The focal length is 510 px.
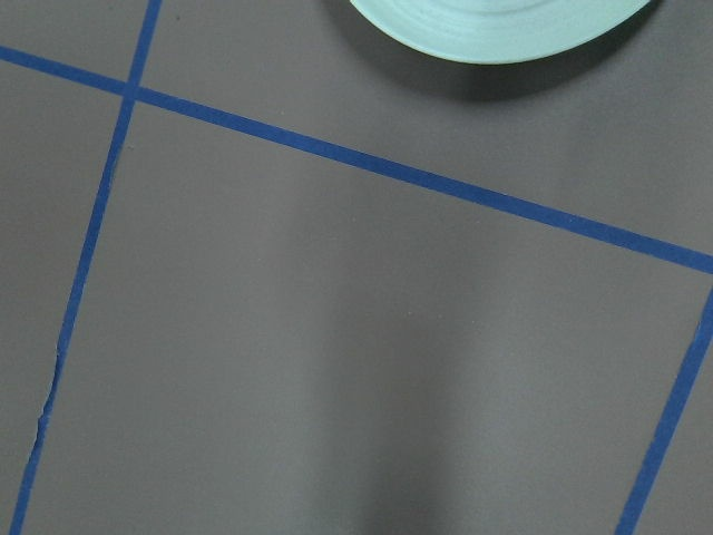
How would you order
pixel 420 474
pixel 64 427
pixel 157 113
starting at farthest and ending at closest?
pixel 64 427, pixel 157 113, pixel 420 474

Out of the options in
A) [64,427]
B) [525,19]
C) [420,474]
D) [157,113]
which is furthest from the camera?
[64,427]

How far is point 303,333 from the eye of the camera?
0.350 m

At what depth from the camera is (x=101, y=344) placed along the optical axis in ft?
1.251

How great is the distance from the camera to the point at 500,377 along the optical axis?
1.069 ft

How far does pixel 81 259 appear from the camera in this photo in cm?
38.1

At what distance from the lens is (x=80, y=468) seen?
391mm

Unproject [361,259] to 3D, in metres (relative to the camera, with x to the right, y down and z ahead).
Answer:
(0.003, -0.004, 0.339)

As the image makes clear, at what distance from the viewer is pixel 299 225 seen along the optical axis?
34.7 cm

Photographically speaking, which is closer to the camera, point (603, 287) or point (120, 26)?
point (603, 287)

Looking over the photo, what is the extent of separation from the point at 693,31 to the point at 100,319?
43.0 cm

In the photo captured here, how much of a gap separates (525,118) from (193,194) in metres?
0.226

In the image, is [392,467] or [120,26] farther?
[120,26]

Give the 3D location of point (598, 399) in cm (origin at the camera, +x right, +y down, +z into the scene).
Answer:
(14.8, 8.2, 31.5)

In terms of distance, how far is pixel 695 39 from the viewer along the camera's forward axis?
294 millimetres

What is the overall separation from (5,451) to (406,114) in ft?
1.318

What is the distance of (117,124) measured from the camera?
14.56 inches

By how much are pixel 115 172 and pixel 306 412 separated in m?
0.221

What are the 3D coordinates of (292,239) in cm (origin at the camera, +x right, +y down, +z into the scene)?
(-4.4, -1.8, 34.8)

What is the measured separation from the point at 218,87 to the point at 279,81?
0.143 feet

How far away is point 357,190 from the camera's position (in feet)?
1.108

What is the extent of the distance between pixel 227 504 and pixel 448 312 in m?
0.210
